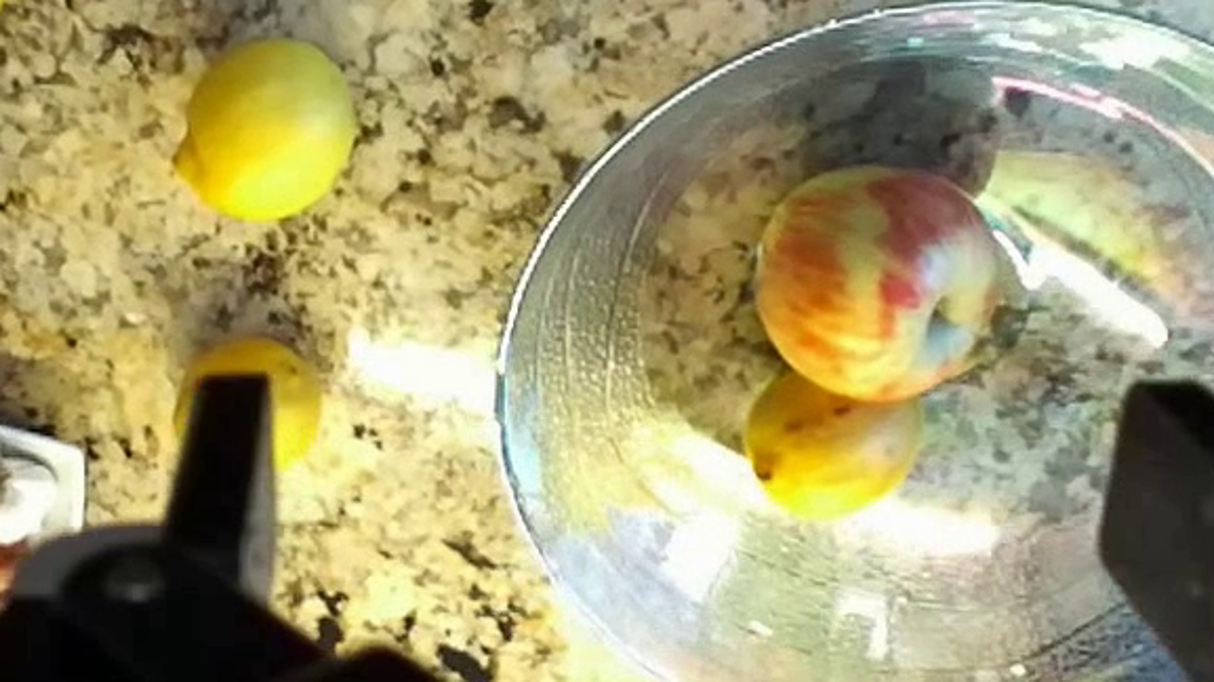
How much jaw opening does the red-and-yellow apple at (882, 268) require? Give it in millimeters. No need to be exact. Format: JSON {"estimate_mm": 79}
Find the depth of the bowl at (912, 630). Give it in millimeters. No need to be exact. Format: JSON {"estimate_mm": 615}
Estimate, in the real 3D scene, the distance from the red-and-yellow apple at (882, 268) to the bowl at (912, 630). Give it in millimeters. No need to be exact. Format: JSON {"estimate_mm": 184}
